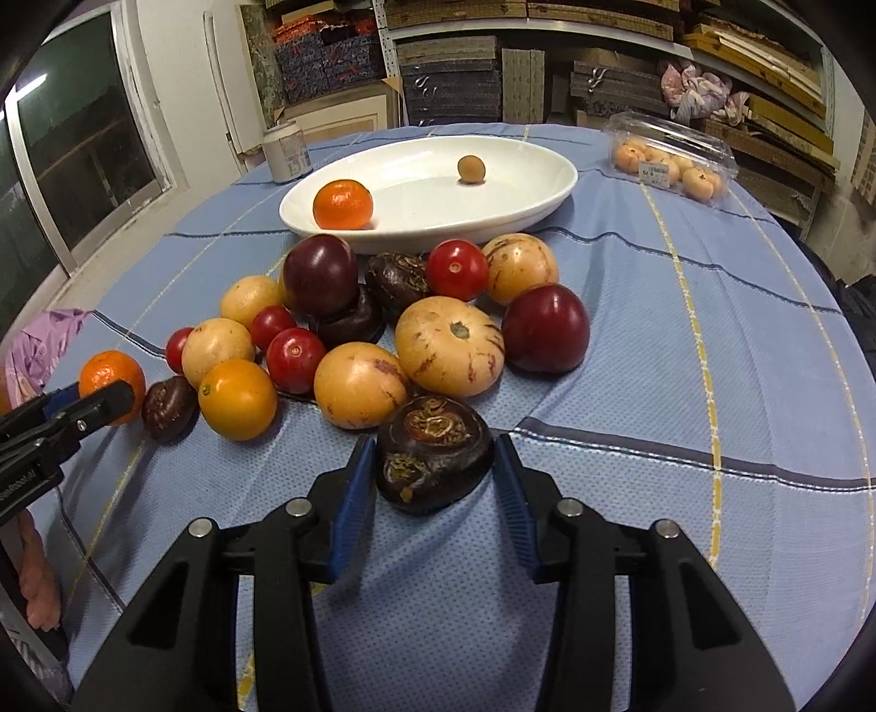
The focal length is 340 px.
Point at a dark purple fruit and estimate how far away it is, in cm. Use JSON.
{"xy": [433, 446], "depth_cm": 11.2}
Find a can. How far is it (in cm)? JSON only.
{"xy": [284, 147], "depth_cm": 37.4}
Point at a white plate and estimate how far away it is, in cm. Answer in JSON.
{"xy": [424, 206], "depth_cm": 26.5}
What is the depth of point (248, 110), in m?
1.052
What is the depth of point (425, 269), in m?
0.168
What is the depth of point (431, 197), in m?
0.275
